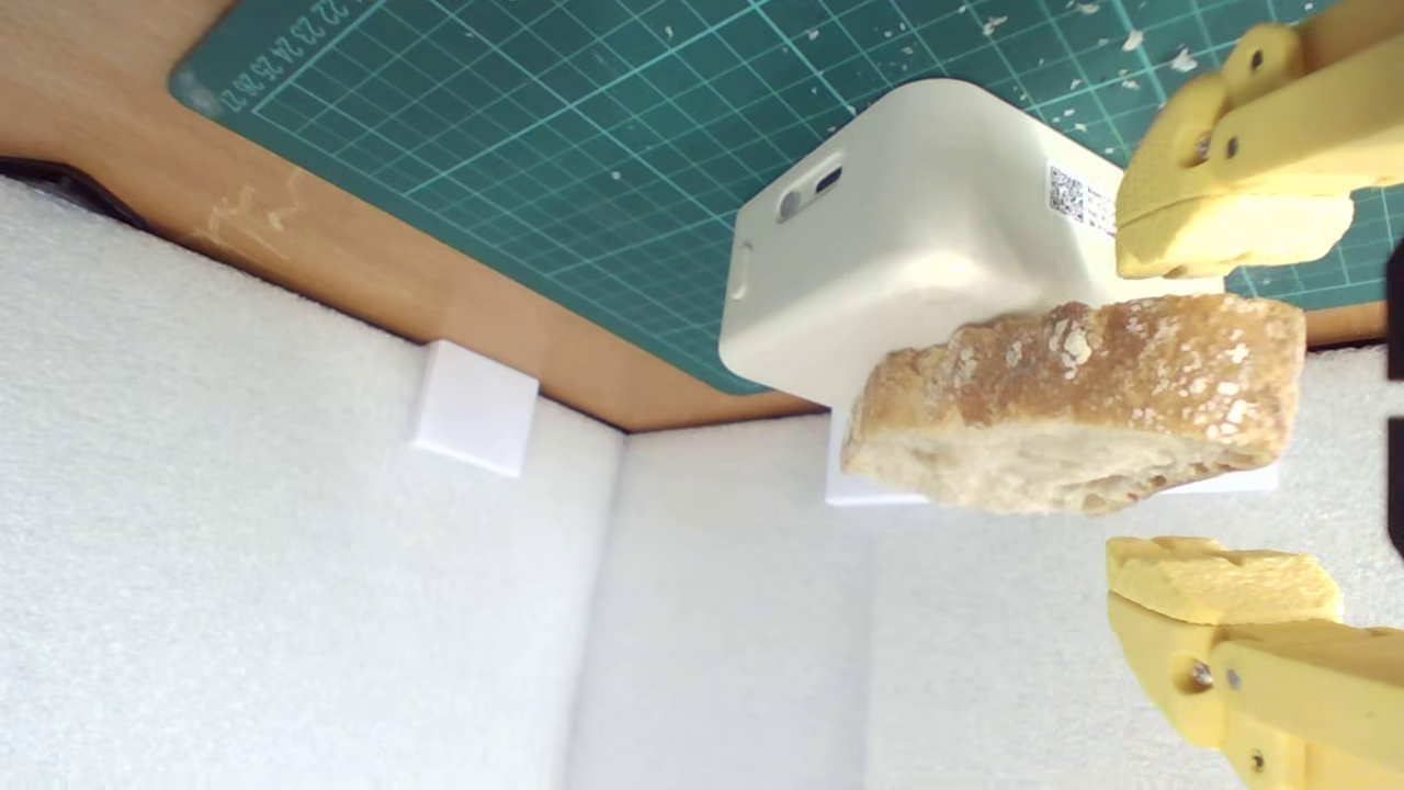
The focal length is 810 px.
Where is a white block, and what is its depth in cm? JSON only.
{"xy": [475, 407], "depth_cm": 50.7}
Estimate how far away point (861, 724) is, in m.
0.42
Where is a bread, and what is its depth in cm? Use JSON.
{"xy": [1079, 407], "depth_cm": 19.4}
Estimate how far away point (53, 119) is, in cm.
32.3
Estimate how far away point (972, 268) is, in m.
0.21
